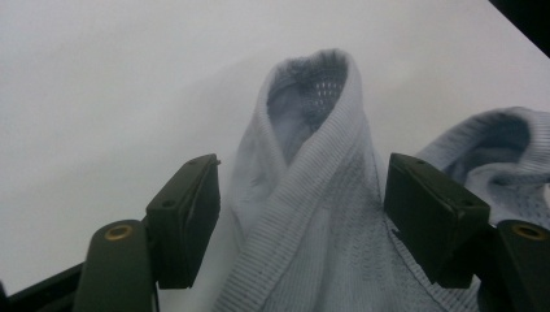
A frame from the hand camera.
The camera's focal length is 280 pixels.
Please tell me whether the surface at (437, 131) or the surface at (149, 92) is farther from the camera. Out of the surface at (437, 131) and the surface at (149, 92), the one further from the camera is the surface at (437, 131).
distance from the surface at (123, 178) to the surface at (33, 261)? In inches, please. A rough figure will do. The surface at (123, 178) and the surface at (33, 261) are 2in apart.
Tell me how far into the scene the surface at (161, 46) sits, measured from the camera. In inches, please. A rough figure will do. The distance between the camera and the surface at (161, 46) comes out to 7in.
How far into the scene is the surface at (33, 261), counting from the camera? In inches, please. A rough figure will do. From the look of it, the surface at (33, 261) is 4in from the camera.
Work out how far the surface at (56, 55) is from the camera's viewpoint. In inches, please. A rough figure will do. The surface at (56, 55) appears at a camera distance of 6in.
